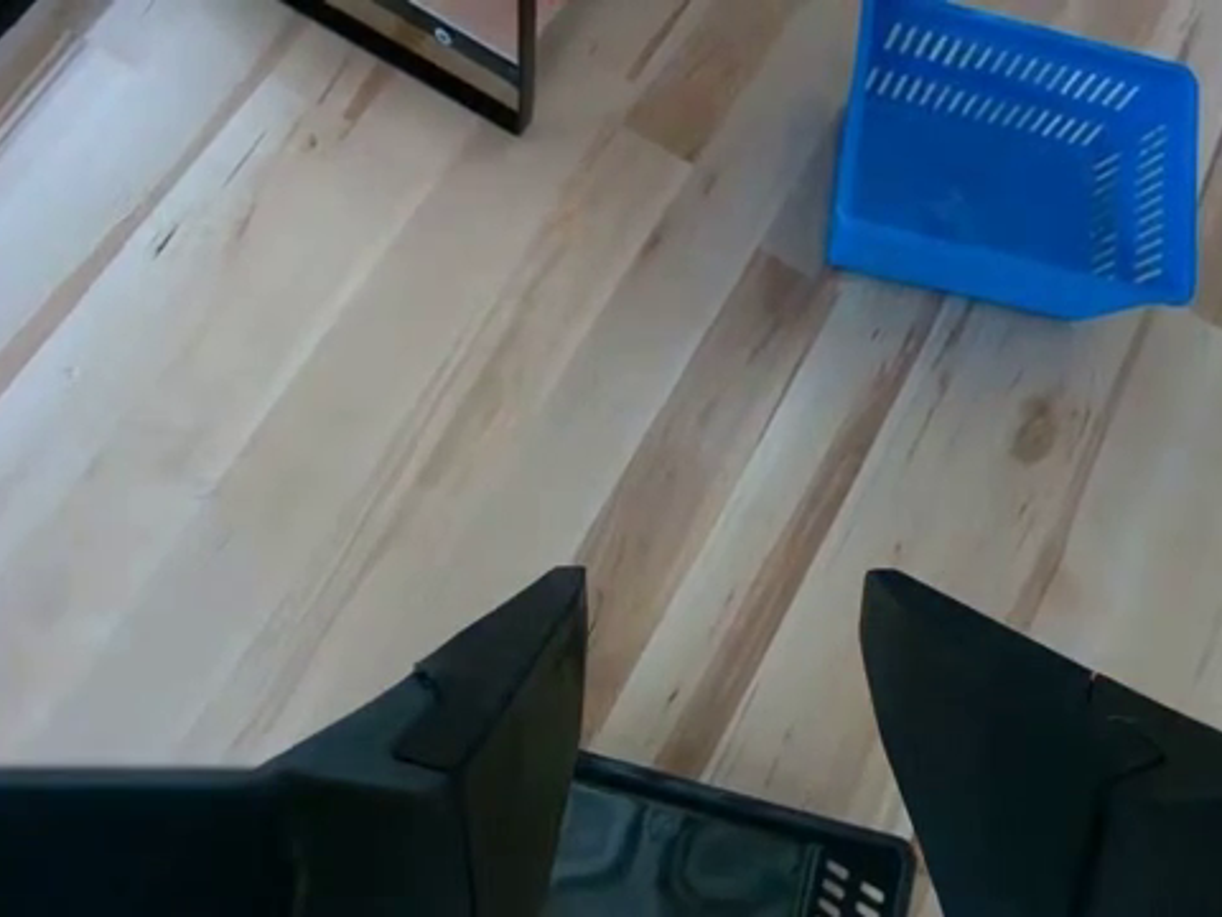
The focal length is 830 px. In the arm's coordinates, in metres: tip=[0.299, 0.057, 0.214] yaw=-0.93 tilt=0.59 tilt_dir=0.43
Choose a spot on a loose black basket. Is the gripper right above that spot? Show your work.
Loose black basket: pixel (711, 854)
Where the gripper would land: (615, 644)
Error right in the image ≈ 0.036 m
Error up in the image ≈ -0.078 m
Image right, in the arm's axes = (cos(yaw), sin(yaw)) = (cos(-0.93), sin(-0.93)) = (0.598, -0.802)
Image up, in the arm's axes = (-sin(yaw), cos(yaw)) = (0.802, 0.598)
Move = error right × image right + error up × image up = 0.036 × (0.598, -0.802) + (-0.078) × (0.802, 0.598) = (-0.041, -0.076) m
New position = tip + move = (0.299, 0.057) + (-0.041, -0.076) = (0.258, -0.019) m
Length of the move = √((-0.041)² + (-0.076)²) = 0.086 m
Lined up (within 0.02 m)? 0.086 ≥ 0.02, so no
